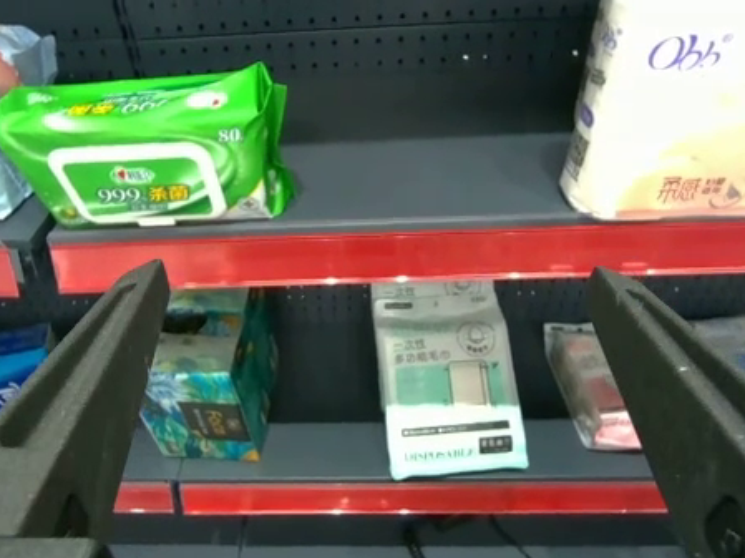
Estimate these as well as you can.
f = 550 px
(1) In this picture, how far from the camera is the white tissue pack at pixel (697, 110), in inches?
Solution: It's roughly 14.0 inches from the lens.
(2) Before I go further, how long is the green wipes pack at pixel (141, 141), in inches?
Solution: About 7.2 inches.
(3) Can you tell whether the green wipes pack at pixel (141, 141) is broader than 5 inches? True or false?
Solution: false
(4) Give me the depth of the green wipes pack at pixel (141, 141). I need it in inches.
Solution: Estimated at 14.4 inches.
